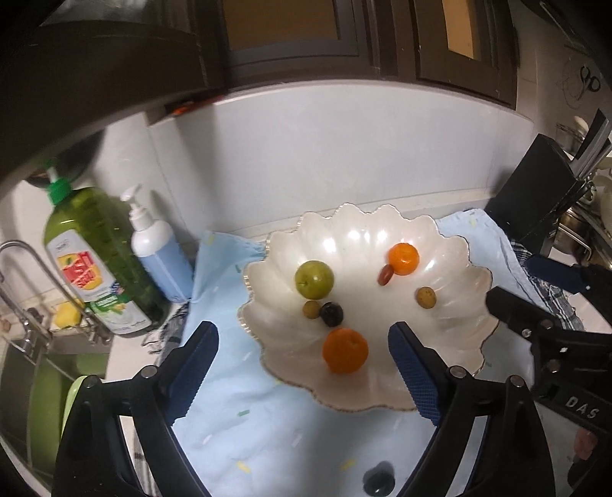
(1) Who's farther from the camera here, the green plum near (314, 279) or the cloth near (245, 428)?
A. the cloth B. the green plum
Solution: B.
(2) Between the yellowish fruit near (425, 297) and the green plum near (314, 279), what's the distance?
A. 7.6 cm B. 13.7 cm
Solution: B.
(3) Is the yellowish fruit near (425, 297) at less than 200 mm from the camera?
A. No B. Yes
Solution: A.
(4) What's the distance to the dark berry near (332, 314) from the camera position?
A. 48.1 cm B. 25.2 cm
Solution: B.
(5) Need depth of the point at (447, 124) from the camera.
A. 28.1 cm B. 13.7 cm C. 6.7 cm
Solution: A.
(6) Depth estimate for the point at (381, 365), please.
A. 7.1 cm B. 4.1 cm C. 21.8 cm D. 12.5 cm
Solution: C.
